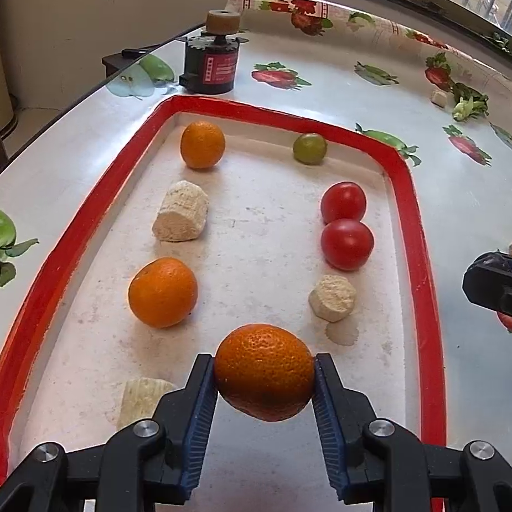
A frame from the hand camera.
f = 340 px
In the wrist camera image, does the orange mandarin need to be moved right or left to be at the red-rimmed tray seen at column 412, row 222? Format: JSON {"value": "right"}
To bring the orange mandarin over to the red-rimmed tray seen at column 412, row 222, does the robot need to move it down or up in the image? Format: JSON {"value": "up"}
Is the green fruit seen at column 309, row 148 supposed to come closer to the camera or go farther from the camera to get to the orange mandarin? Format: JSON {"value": "closer"}
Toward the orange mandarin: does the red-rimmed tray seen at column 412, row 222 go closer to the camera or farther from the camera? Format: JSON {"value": "closer"}
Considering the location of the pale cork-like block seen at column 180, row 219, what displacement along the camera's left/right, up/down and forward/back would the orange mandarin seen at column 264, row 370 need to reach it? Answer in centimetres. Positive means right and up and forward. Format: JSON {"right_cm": -4.7, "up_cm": 6.1, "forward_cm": 8.2}
